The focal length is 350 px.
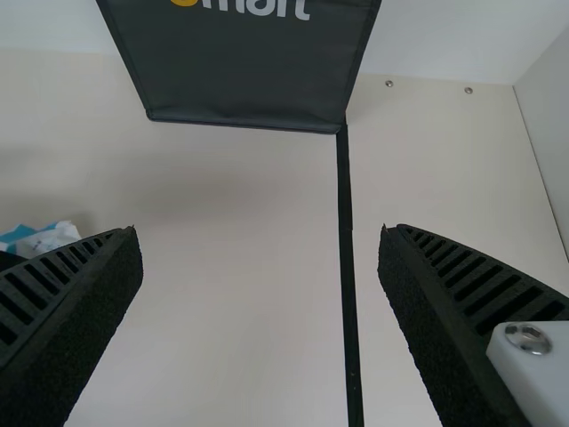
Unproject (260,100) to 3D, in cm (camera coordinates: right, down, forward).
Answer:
(-3.5, -15.8, 48.8)

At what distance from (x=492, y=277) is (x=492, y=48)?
0.620 meters

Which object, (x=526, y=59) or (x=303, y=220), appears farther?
(x=526, y=59)

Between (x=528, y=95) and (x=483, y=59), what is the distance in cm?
10.1

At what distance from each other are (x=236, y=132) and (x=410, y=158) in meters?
0.267

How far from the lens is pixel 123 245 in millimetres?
102

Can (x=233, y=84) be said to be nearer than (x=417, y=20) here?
Yes

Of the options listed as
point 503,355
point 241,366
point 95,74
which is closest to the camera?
point 503,355

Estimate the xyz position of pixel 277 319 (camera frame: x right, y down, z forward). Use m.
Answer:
(-0.009, 0.128, 0.420)

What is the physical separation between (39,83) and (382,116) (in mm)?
546

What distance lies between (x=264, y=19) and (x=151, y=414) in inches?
17.37

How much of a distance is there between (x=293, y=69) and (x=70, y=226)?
337 millimetres

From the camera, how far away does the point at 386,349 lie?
1.364 feet

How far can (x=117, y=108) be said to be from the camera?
532 mm

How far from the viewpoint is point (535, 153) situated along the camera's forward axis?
56.0 cm

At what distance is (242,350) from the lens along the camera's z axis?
402 mm

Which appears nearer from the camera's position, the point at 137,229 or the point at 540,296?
the point at 540,296

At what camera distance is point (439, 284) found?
0.083m

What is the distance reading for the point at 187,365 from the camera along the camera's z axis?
39.1 centimetres

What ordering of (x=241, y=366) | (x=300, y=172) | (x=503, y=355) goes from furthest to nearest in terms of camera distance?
(x=300, y=172) → (x=241, y=366) → (x=503, y=355)

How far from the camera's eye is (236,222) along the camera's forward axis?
0.468 m

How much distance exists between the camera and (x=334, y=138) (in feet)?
1.768

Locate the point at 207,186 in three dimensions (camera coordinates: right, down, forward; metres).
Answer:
(-0.108, -0.037, 0.487)
